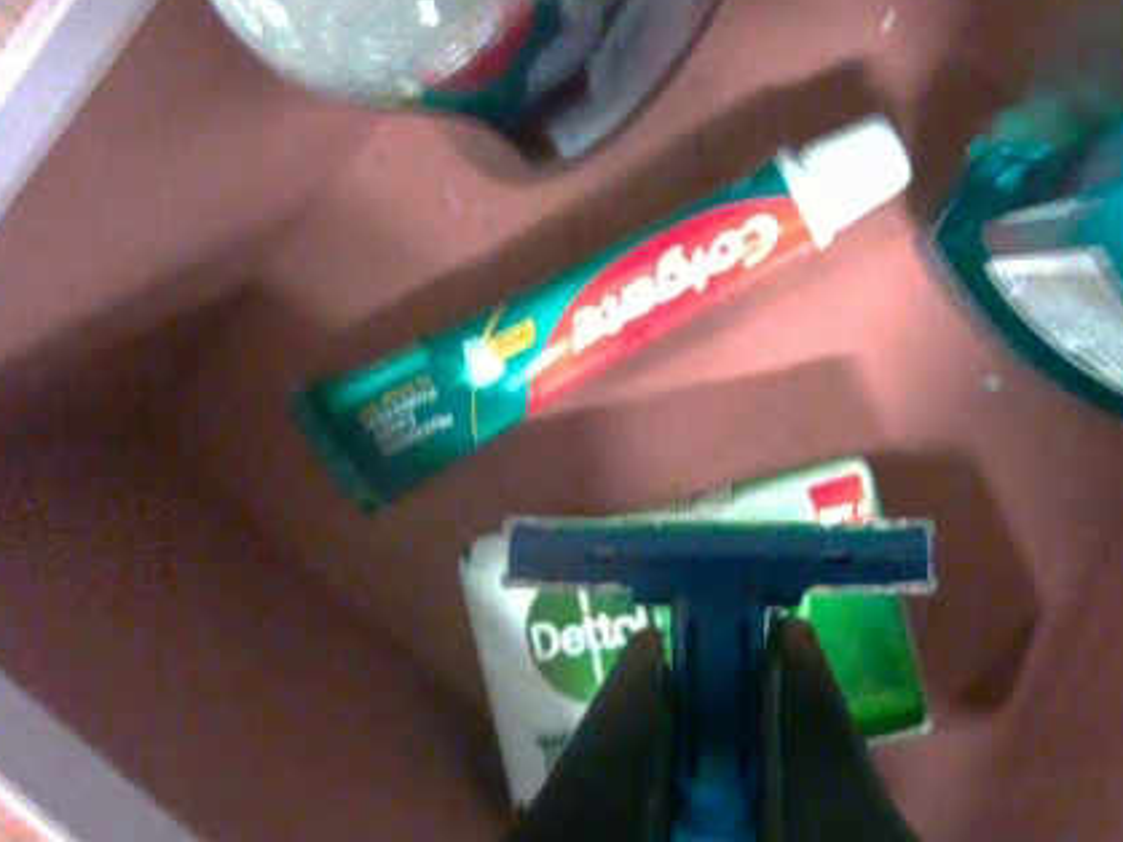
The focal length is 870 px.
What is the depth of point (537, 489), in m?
0.206
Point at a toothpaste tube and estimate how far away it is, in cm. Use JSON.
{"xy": [398, 416], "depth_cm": 19.5}
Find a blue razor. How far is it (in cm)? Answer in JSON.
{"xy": [724, 569], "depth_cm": 8.5}
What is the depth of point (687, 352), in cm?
20.1
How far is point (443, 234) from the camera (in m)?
0.202
